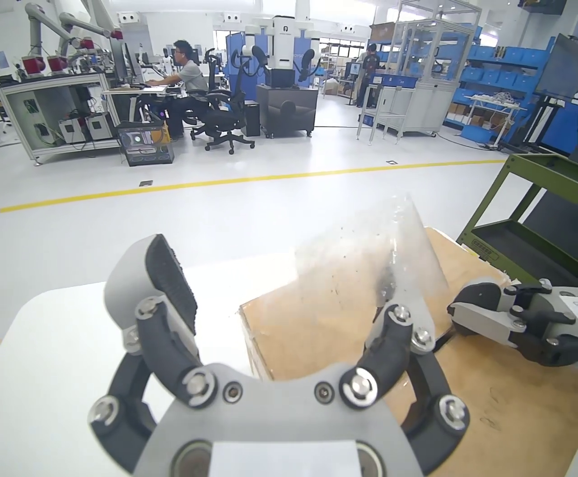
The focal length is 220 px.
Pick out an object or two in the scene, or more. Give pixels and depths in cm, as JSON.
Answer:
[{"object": "box", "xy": [325, 325], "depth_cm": 20.4}]

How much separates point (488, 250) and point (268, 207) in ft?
4.719

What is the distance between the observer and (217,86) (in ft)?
9.866

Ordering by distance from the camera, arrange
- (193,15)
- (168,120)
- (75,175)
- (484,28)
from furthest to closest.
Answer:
(193,15) > (484,28) > (168,120) > (75,175)

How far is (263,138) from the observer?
3.418m

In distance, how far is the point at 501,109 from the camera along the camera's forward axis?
3555 mm

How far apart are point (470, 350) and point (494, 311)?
0.140ft

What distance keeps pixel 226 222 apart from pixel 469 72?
17.995 feet

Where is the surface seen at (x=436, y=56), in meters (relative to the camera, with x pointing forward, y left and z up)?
(3.637, -2.860, 3.381)

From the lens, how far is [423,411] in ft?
0.226

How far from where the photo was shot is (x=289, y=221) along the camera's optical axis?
1717 mm

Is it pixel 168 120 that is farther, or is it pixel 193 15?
pixel 193 15

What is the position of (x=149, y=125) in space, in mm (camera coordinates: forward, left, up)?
(2290, 1440, 1267)

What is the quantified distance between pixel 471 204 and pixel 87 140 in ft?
14.313

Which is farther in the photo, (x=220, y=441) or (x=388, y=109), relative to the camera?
(x=388, y=109)

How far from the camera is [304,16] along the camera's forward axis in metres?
5.260

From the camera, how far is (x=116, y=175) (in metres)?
2.196

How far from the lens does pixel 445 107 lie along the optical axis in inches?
146.84
